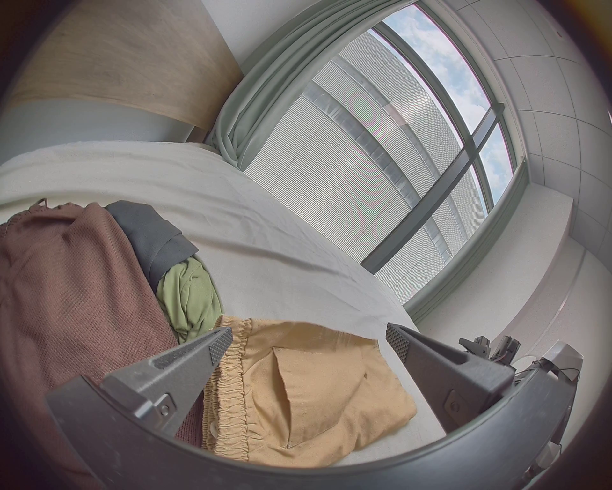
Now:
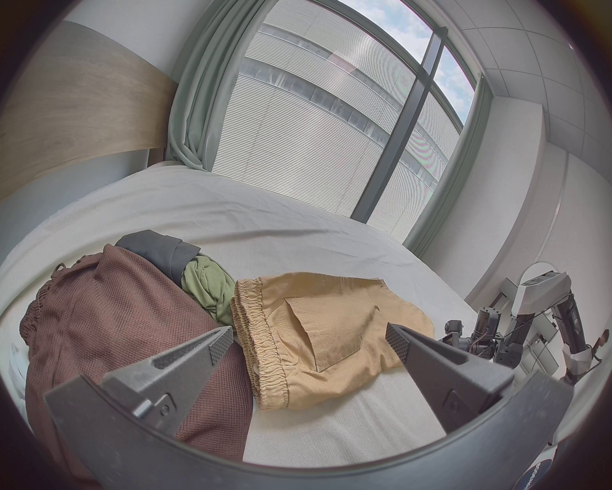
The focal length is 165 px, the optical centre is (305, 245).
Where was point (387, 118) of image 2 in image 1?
[420, 179]
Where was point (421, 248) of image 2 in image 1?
[419, 315]
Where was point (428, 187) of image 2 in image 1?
[443, 256]
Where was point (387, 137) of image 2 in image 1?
[417, 197]
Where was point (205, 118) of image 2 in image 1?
[255, 120]
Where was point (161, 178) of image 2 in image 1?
[191, 159]
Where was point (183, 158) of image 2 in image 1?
[222, 148]
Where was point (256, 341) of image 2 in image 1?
[222, 404]
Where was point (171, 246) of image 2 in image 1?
[164, 235]
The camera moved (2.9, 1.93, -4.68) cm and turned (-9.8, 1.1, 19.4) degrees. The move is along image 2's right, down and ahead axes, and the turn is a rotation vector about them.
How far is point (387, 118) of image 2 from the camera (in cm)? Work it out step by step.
Same point in image 1: (420, 179)
Lens distortion: too large to triangulate
Depth by eye ≈ 111.2 cm
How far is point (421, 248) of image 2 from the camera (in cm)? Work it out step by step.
Same point in image 1: (419, 315)
Lens distortion: too large to triangulate
Depth by eye ≈ 175.4 cm
